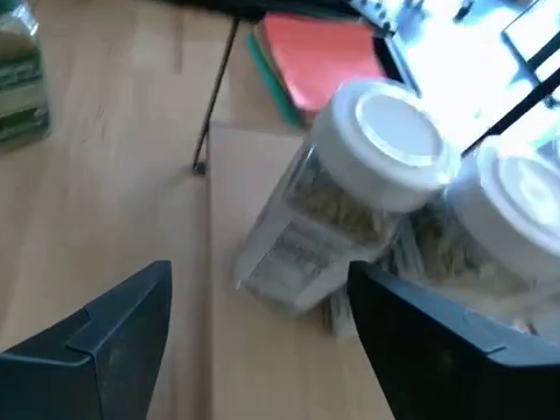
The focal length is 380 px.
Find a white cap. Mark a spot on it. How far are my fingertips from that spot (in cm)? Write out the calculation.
Where the fingertips would meet: at (263, 276), depth ≈ 10.9 cm
White cap: at (389, 158), depth ≈ 10.8 cm
Forward = object depth − fingertip depth = 10.8 − 10.9 = -0.1 cm
Right of the fingertips ≈ 3.6 cm
Down from the fingertips ≈ -3.4 cm
Total distance = √(forward² + right² + down²) = √((-0.1)² + 3.6² + (-3.4)²) = 5.0 cm
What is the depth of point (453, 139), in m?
0.118
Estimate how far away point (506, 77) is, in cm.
237.3
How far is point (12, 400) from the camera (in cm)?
4.0
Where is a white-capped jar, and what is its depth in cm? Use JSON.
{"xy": [492, 245], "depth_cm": 11.9}
